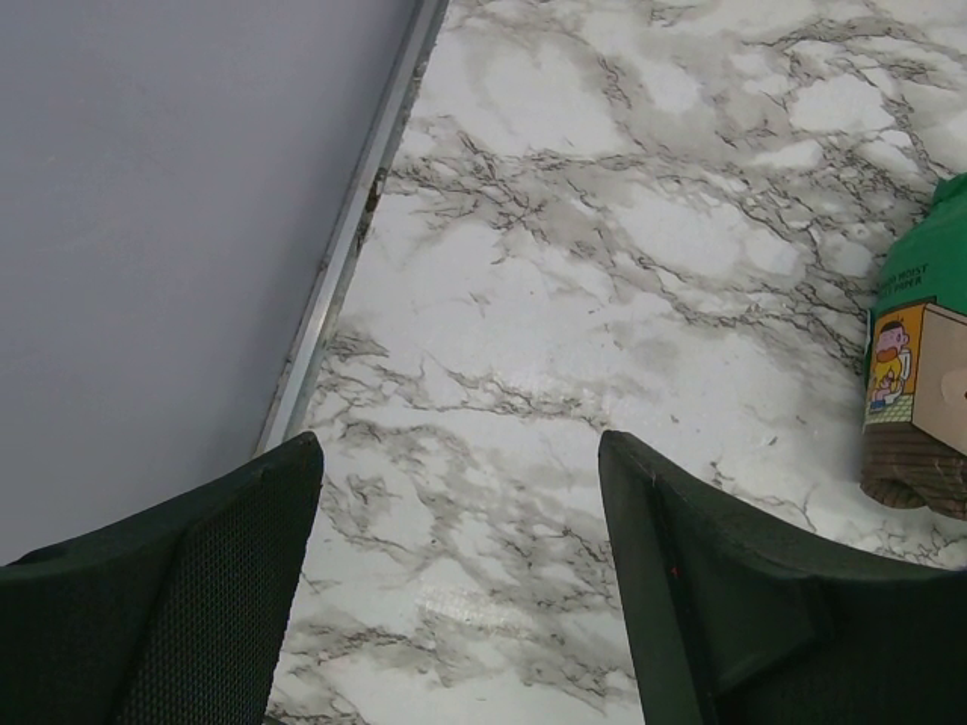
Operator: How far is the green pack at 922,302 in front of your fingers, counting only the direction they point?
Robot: 11 cm
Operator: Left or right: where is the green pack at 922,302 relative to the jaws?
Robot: Right
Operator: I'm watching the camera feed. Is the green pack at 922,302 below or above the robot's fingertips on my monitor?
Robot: Above
